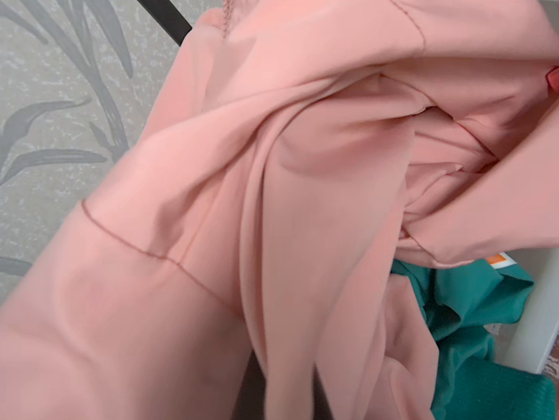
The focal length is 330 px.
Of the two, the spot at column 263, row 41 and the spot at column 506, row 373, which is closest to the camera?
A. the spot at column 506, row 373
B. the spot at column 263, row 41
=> B.
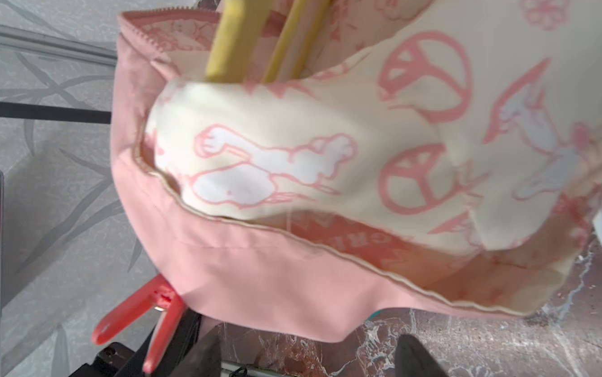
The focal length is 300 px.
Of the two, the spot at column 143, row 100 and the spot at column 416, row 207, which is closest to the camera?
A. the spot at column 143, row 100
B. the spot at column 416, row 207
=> B.
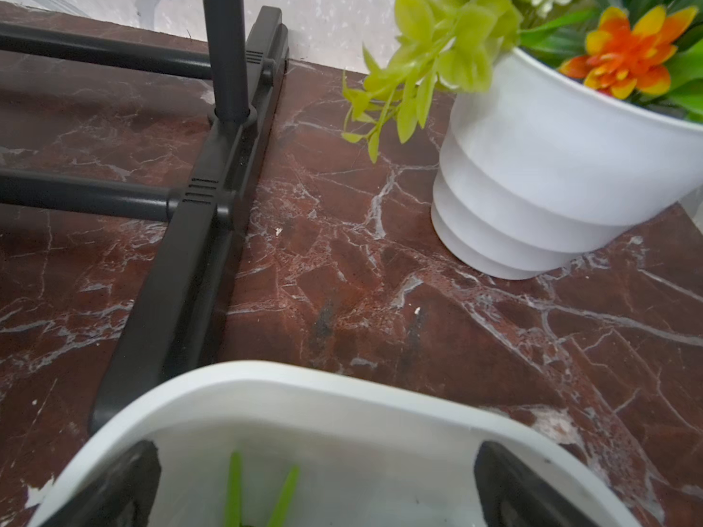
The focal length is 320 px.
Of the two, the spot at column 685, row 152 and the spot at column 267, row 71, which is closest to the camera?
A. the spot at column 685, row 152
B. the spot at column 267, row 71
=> A.
